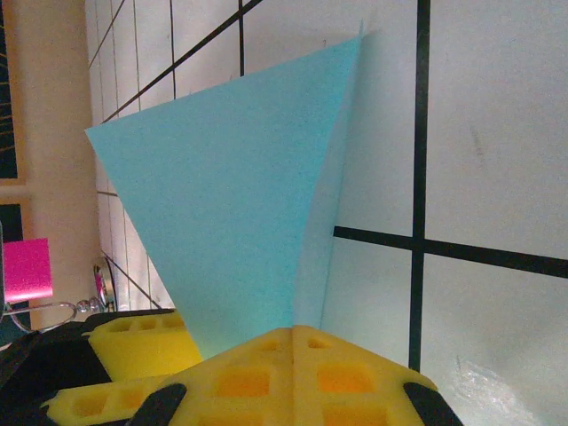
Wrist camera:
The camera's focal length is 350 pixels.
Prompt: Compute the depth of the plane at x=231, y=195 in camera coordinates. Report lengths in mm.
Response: 131 millimetres

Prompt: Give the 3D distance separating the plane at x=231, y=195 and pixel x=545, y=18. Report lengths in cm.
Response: 10.0 centimetres

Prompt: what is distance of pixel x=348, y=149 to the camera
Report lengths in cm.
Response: 12.0 centimetres

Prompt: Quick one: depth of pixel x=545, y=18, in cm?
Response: 7.2 centimetres

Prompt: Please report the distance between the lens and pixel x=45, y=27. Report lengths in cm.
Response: 57.9 centimetres

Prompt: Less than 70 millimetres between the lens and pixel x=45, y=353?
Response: No

